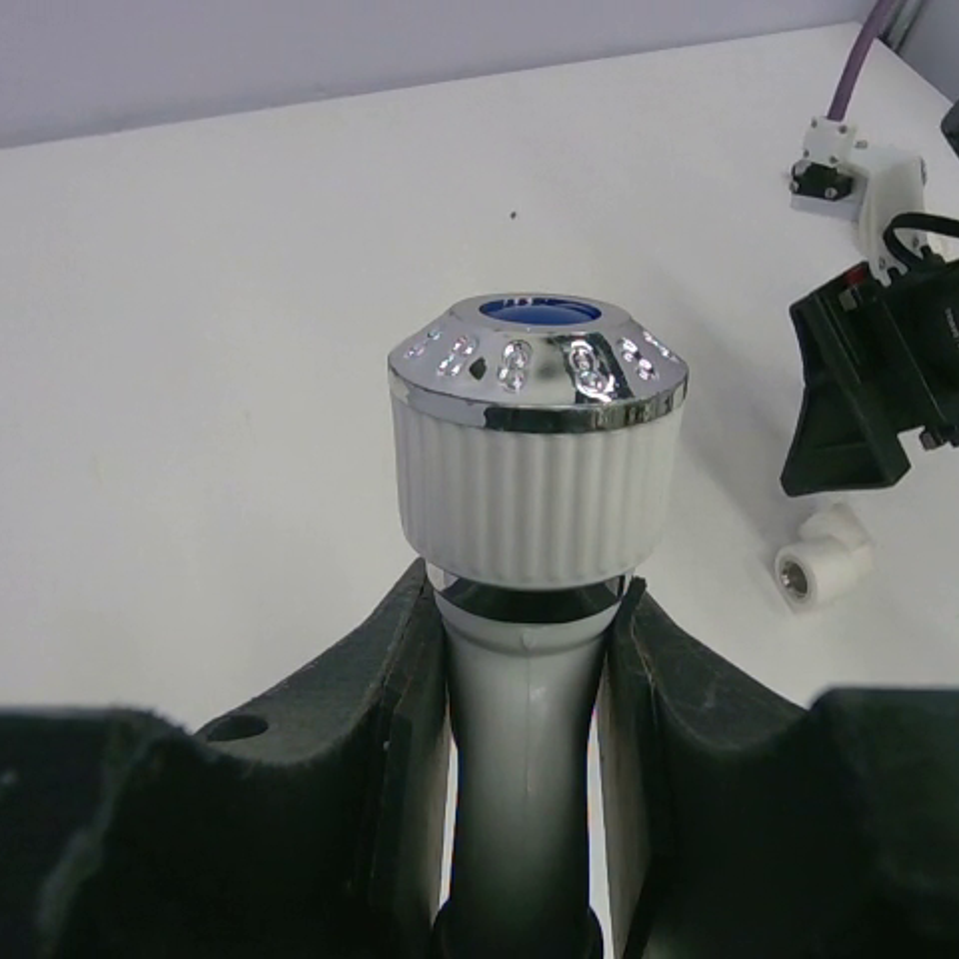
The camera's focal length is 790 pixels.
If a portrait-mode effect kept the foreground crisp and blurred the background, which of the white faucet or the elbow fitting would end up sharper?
The white faucet.

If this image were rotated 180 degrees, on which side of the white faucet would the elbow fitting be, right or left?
Left.

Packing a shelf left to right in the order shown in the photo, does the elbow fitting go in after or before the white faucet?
After.

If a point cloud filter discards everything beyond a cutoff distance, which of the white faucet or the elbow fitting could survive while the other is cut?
The white faucet.

